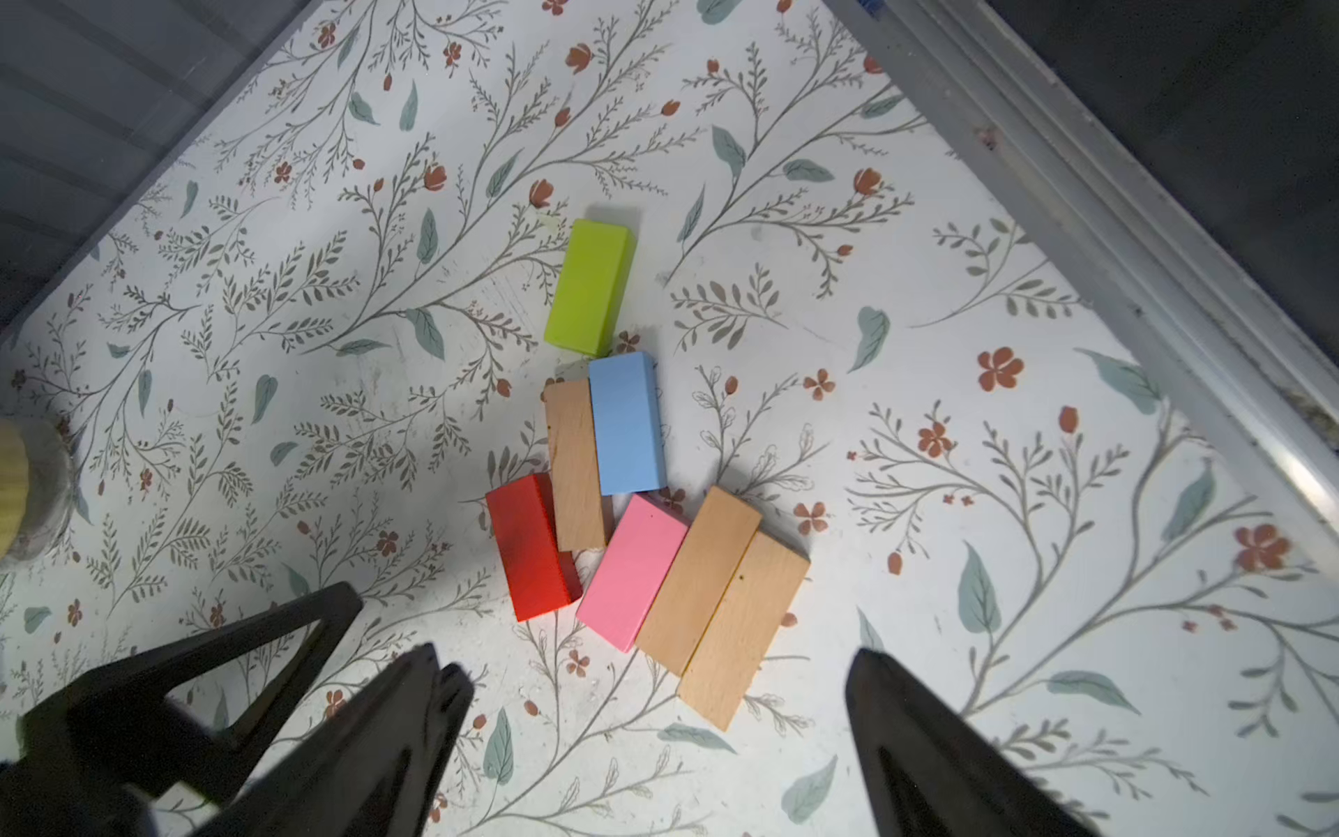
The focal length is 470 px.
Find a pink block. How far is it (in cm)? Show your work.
Pixel: (648, 536)
Endpoints: (600, 635), (662, 508)
Size in pixels = √((662 - 600)² + (635 - 508)²) = 141 px
Actual size ≈ 6.1 cm
Depth = focal length × actual size / size in pixels = 470 × 6.1 / 141 = 20.3 cm
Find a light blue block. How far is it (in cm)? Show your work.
Pixel: (625, 405)
Endpoints: (594, 426), (659, 419)
Size in pixels = √((659 - 594)² + (426 - 419)²) = 65 px
Actual size ≈ 3.1 cm
Depth = focal length × actual size / size in pixels = 470 × 3.1 / 65 = 22.4 cm
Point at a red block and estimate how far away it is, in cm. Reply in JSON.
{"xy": [541, 570], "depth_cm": 22.2}
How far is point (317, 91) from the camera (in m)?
0.317
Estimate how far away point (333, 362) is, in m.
0.290
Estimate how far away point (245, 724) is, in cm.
18.4
